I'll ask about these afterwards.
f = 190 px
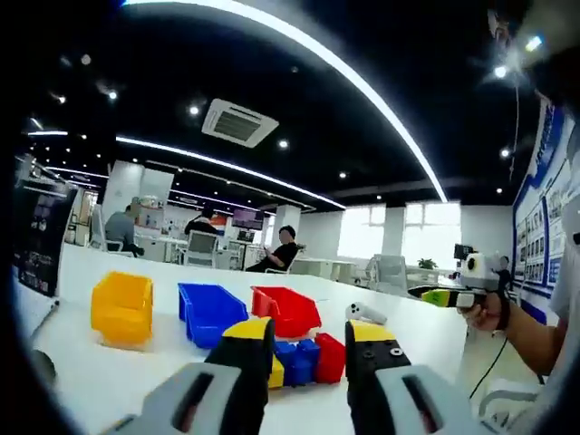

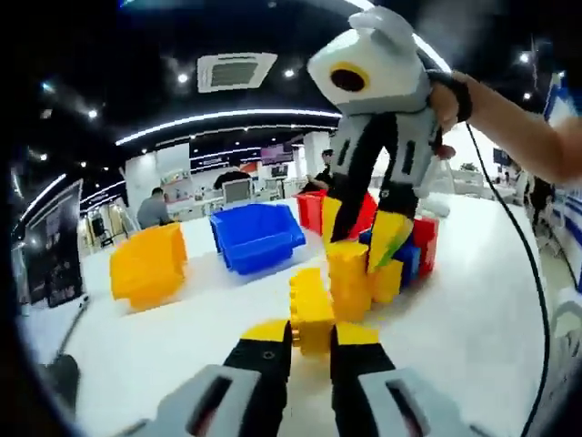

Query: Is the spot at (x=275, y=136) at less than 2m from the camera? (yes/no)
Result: no
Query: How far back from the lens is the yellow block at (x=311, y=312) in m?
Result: approx. 0.10m
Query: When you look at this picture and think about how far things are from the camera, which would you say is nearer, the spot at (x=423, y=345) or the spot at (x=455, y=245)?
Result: the spot at (x=423, y=345)
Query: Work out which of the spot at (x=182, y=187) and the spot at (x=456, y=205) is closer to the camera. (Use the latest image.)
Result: the spot at (x=456, y=205)
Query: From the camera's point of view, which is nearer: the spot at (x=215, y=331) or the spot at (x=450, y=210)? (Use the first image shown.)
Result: the spot at (x=215, y=331)
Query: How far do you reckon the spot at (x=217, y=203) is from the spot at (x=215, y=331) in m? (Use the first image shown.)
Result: approx. 5.69m
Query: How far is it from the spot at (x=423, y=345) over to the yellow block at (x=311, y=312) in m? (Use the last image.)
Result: approx. 0.09m
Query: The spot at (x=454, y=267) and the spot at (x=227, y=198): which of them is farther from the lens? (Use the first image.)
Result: the spot at (x=227, y=198)
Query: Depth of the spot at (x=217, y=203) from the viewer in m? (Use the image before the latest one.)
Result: approx. 5.29m
